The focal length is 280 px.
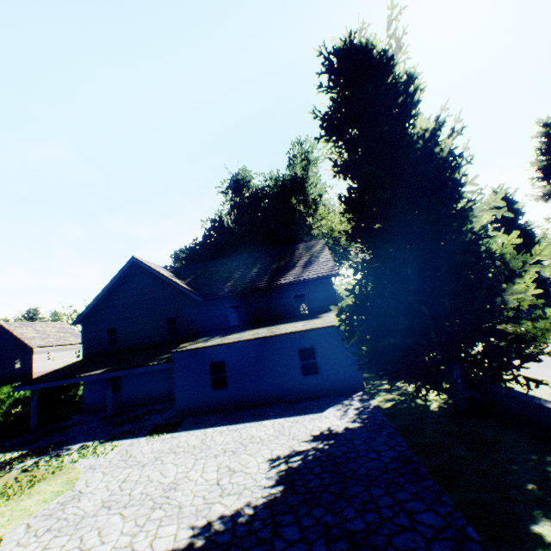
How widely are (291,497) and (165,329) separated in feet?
57.4

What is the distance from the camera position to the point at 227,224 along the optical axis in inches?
1268

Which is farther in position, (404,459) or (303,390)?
(303,390)

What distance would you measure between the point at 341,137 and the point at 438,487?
11523 millimetres

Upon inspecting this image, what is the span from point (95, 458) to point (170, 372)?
32.9 ft

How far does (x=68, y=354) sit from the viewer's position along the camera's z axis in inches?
1736

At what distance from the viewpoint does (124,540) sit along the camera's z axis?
222 inches

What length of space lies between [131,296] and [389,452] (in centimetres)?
2096

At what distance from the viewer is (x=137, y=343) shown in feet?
70.0

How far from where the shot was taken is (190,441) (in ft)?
35.4

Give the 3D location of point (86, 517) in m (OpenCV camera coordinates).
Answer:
(-4.59, 5.89, 6.69)

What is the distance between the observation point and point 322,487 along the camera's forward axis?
6.31m

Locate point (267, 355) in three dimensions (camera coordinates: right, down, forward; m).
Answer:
(-0.45, 4.39, 15.02)

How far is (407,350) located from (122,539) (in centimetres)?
847

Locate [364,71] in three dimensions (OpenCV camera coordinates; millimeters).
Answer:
(3651, -8379, 11289)

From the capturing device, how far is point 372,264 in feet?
37.9

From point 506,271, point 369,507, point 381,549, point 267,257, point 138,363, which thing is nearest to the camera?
point 381,549

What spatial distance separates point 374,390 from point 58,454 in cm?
1451

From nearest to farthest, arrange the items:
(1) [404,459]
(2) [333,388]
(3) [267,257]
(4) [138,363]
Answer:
1. (1) [404,459]
2. (2) [333,388]
3. (4) [138,363]
4. (3) [267,257]

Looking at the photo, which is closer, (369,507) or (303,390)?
(369,507)

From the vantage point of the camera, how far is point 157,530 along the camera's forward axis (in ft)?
18.9

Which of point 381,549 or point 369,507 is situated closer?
point 381,549

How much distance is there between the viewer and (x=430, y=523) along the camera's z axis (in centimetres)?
475
